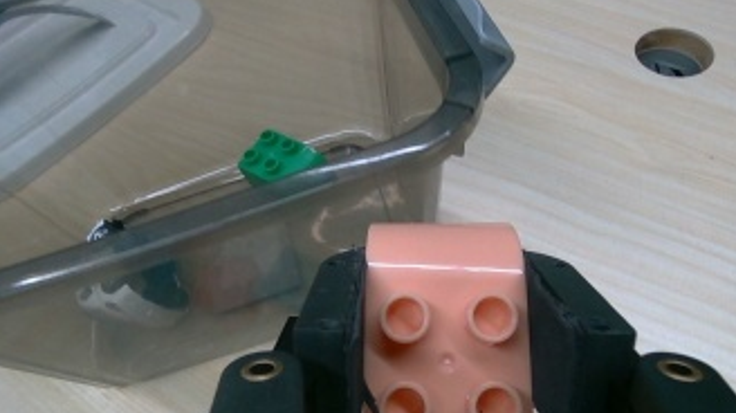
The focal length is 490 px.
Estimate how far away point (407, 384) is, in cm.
9.4
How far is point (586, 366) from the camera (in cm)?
7.4
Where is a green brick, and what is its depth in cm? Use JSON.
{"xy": [277, 158], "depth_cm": 28.9}
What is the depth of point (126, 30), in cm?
33.7
